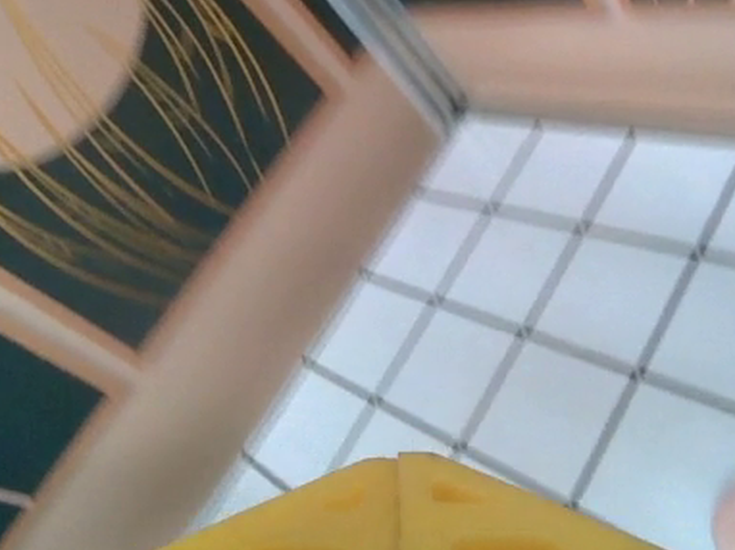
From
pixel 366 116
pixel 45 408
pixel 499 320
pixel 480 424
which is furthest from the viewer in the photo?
pixel 366 116

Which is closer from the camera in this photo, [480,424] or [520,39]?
[480,424]

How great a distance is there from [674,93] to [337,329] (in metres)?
0.36

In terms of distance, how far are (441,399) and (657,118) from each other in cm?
29.6

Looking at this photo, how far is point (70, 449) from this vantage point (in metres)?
0.68

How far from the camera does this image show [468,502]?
7.8 centimetres

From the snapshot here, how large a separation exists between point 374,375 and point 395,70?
13.00 inches

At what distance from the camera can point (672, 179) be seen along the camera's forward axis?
1.925ft

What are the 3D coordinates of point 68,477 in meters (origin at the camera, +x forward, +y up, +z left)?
(0.680, -0.176, 0.261)

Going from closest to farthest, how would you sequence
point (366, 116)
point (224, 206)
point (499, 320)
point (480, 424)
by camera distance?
point (480, 424)
point (499, 320)
point (224, 206)
point (366, 116)

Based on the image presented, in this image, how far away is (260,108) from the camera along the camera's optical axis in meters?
0.71

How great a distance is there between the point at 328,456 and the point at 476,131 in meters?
0.35

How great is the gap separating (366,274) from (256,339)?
0.427 ft

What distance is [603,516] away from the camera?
0.48 m

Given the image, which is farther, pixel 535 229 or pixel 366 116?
pixel 366 116

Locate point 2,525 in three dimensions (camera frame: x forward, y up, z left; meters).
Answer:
(0.657, -0.209, 0.306)

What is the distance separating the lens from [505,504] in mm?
77

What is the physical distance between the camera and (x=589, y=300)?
57.4 cm

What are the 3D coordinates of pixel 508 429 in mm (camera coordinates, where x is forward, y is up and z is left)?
(557, -111, -103)

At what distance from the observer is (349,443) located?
2.104 feet

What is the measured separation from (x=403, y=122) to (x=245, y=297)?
25.7 centimetres

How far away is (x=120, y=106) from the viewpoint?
63.3cm

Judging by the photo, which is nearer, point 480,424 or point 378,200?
point 480,424
